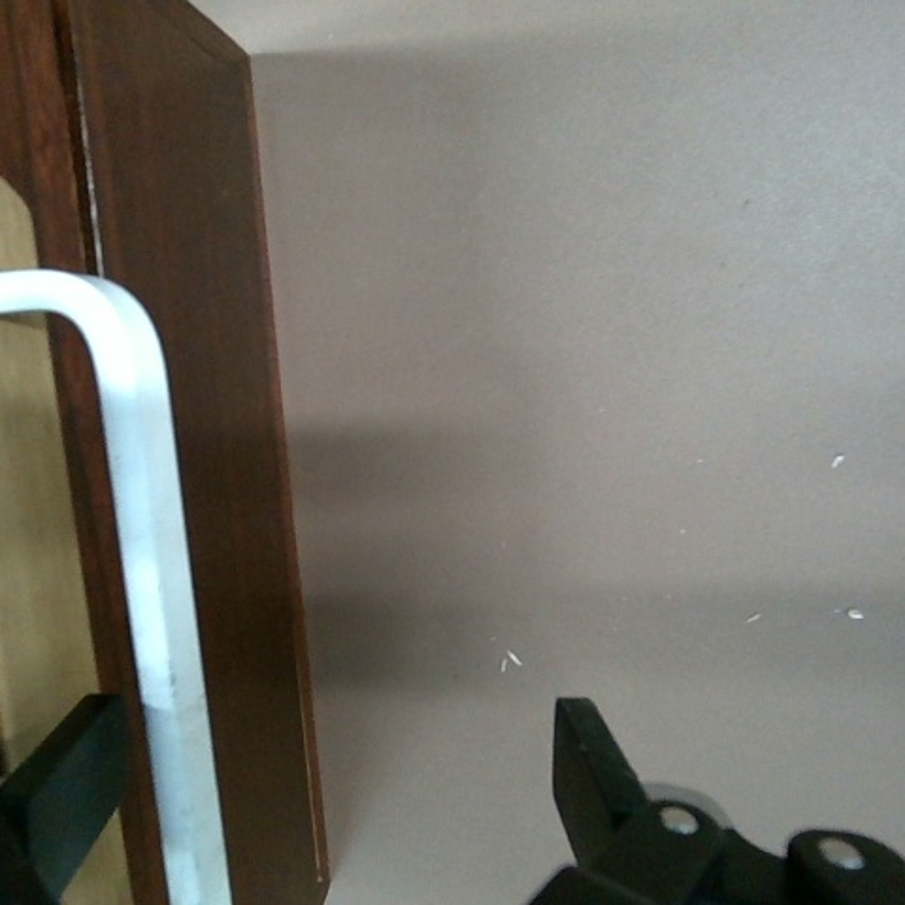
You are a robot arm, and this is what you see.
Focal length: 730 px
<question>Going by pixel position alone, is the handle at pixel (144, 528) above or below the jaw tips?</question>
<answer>above</answer>
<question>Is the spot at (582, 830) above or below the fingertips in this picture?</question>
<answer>below</answer>
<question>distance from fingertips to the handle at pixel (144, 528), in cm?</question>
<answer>~6.7cm</answer>
